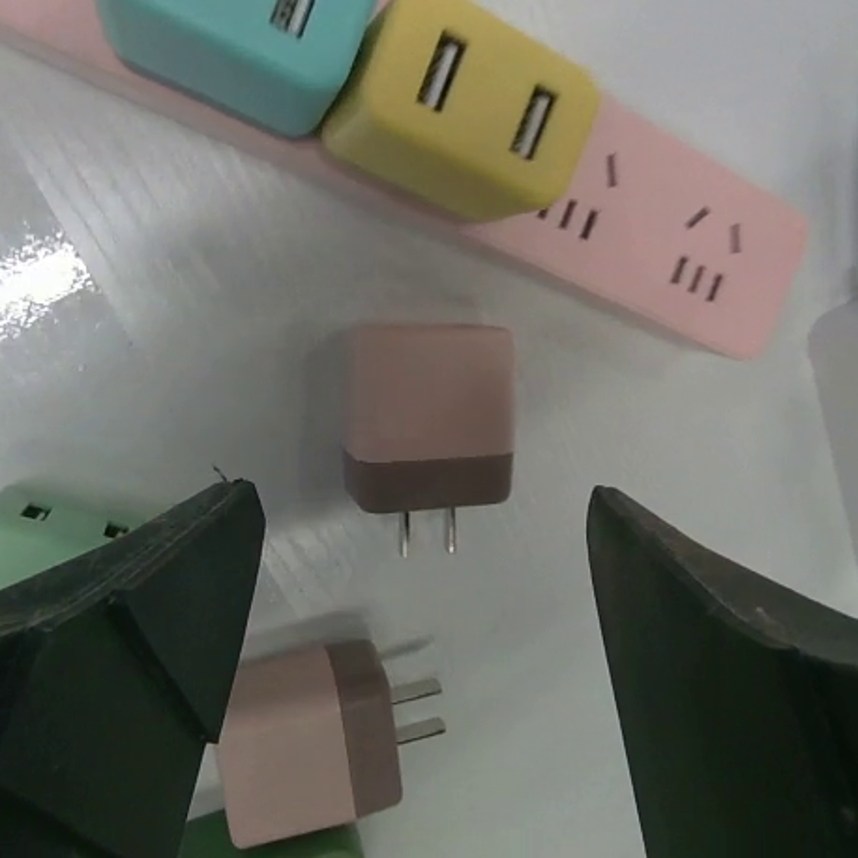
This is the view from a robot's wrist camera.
- Distance of the teal plug located at (221, 14) relative to the green plug located at (23, 531) (centimetres)? Leave out the unit.
= 11.3
- Who is nearer to the camera, the yellow plug located at (463, 100) or the green plug located at (23, 531)?
= yellow plug
- Estimate the true distance between the yellow plug located at (463, 100) and the pink power strip located at (660, 240). Use centimetres. Leave out the unit.
= 8.5
- Of the two, the pink power strip located at (660, 240) and the teal plug located at (221, 14), which one is farther back?
= pink power strip
- How wide does the hand have to open to take the yellow plug located at (463, 100) (centimetres)? Leave out the unit.
= 4.0
